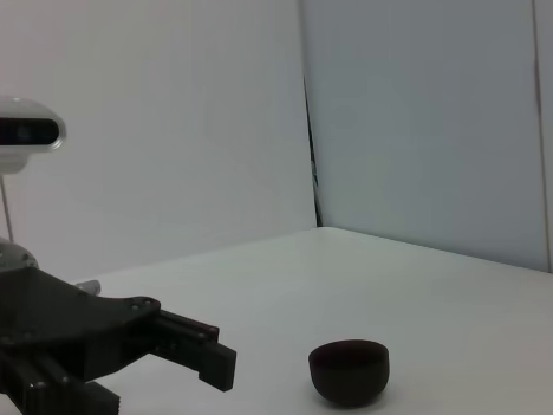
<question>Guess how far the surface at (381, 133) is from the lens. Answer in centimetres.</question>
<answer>Somewhere near 86.8 cm.</answer>
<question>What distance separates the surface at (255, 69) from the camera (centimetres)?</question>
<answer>About 93.2 cm from the camera.</answer>
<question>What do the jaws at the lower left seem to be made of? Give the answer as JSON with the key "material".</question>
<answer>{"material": "black plastic or metal"}</answer>
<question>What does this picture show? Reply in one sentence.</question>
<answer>A small, dark, rounded cup sits on a white surface enclosed by pale panels, with a black robotic gripper at the lower left.</answer>
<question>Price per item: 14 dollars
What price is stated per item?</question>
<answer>14 dollars</answer>
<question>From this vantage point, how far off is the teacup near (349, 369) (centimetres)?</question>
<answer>It's about 43.1 cm away.</answer>
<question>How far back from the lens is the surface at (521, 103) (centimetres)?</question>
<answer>Estimated at 67.8 cm.</answer>
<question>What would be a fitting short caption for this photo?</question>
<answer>Robot gripper near a dark cup</answer>
